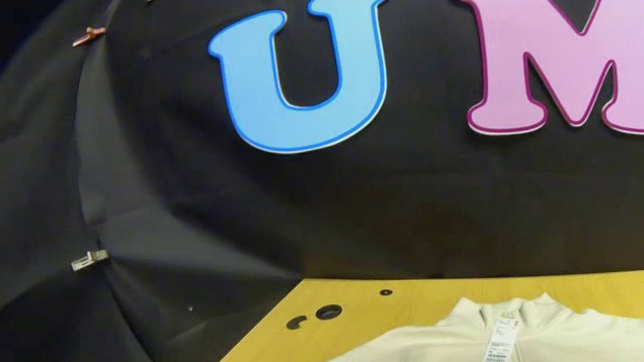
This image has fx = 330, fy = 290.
relative depth the wooden table at <395, 298> wrt the paper tag at <499, 344>: 9 inches
relative depth the spot at <213, 167> wrt the spot at <321, 69>: 6 inches
relative depth the spot at <401, 296> wrt the spot at <478, 11>: 7 inches
Euclidean distance the spot at <478, 11> to the wooden table at <395, 298>: 22 inches
the spot at <443, 12> camera distance: 16 inches
distance camera to the spot at <570, 273>: 18 inches
